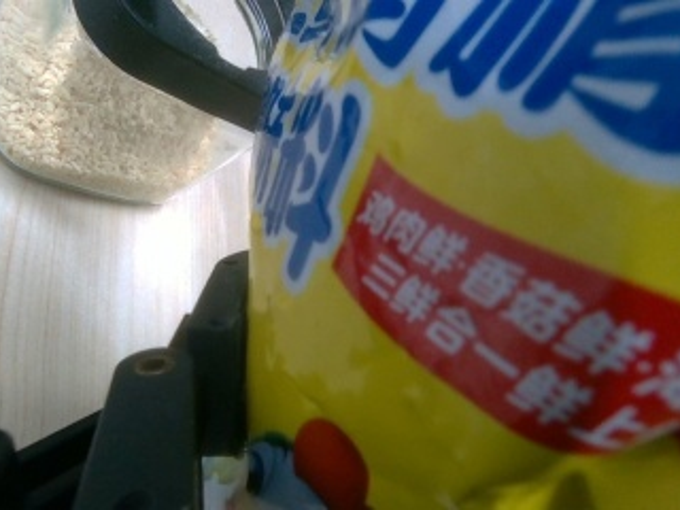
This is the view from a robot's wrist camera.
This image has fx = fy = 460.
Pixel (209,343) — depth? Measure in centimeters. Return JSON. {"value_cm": 7.7}
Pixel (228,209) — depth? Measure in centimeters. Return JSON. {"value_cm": 21.5}
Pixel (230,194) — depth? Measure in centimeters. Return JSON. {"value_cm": 22.0}
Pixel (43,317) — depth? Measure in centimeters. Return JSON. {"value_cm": 13.5}
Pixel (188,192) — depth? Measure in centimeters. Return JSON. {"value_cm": 19.7}
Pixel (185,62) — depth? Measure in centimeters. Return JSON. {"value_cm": 10.4}
